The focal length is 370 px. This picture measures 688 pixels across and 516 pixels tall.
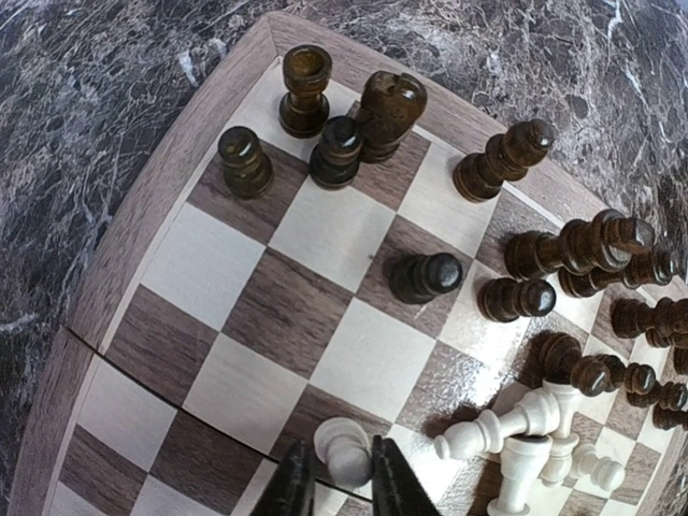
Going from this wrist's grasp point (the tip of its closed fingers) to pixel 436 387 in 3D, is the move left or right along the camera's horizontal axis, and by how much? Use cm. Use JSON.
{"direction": "right", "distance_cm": 3.0}

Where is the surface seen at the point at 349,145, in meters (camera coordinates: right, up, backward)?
(0.004, 0.029, -0.091)

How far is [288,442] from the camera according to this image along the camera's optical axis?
10.4cm

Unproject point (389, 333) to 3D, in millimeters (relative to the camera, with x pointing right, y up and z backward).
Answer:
(17, -23, -112)

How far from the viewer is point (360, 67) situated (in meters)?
0.123

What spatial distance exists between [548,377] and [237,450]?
106mm

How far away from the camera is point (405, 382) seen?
110 millimetres

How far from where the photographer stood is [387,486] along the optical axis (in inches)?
2.75

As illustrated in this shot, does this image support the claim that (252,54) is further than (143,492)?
Yes

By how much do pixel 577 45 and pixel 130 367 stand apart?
0.282 m

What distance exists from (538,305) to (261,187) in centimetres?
8.7

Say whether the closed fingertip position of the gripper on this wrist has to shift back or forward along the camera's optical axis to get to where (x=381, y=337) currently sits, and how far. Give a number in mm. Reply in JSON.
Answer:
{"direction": "forward", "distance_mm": 19}

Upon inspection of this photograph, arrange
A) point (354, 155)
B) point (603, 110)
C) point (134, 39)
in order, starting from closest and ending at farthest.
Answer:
1. point (354, 155)
2. point (134, 39)
3. point (603, 110)

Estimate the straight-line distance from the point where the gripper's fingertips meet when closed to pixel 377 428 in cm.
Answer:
1.9

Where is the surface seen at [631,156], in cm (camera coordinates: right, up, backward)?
(17.5, 6.1, -16.2)

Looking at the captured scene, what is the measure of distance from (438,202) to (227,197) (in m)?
0.068

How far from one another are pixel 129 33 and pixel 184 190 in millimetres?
111

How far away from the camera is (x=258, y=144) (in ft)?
0.296

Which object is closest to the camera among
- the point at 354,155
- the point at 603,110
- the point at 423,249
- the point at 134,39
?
the point at 354,155

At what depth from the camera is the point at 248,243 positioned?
0.111m

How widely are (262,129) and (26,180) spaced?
0.122 meters

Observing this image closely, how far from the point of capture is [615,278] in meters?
0.097

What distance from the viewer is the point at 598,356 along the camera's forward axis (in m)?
0.118

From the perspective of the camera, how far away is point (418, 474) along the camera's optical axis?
107mm

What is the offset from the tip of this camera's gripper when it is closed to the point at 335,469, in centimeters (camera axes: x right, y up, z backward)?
(-0.2, 0.4, 1.3)

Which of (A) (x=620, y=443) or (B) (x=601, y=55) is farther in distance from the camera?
(B) (x=601, y=55)

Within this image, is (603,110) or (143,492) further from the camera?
(603,110)
